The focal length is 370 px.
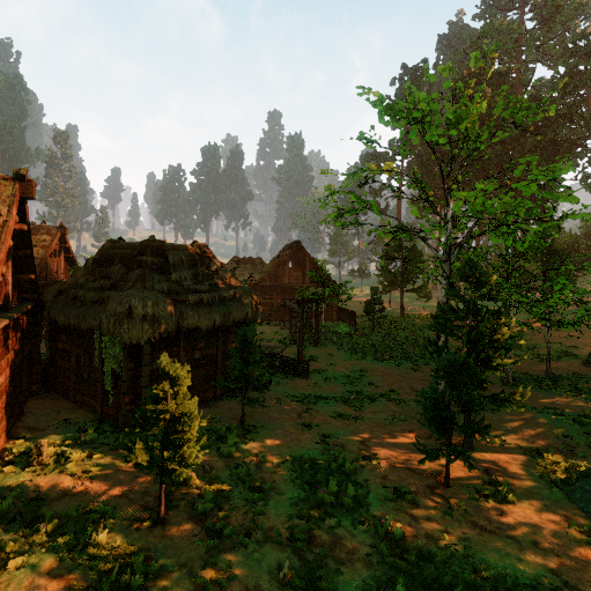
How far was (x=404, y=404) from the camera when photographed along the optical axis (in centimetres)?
1647

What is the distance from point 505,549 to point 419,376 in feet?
38.0

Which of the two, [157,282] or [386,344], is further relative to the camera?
[386,344]

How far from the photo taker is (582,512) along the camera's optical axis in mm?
9748

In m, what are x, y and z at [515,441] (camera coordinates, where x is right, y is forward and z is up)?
(7.51, 13.42, -4.96)

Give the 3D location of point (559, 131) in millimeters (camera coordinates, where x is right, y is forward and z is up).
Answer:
(28879, 40719, 18138)

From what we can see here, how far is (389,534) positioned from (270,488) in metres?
3.13

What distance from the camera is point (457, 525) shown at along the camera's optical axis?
29.6ft

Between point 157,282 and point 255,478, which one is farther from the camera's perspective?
point 157,282

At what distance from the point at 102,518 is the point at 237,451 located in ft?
13.5

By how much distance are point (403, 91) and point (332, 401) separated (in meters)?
58.9

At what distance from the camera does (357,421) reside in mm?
14866

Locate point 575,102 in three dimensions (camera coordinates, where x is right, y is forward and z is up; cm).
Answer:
(3165, 4188, 2200)

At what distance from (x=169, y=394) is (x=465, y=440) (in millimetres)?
9896

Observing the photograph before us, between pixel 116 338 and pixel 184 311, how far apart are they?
7.80 feet

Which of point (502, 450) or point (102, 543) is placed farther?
point (502, 450)

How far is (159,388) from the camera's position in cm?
790

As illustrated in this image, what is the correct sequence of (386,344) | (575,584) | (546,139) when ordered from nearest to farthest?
(575,584) < (386,344) < (546,139)

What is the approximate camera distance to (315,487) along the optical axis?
1010 centimetres

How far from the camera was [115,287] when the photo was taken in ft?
44.1

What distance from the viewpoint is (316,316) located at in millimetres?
25089

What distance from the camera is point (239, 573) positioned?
290 inches

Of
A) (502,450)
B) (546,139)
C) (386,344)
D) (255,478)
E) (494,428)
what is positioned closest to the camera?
(255,478)
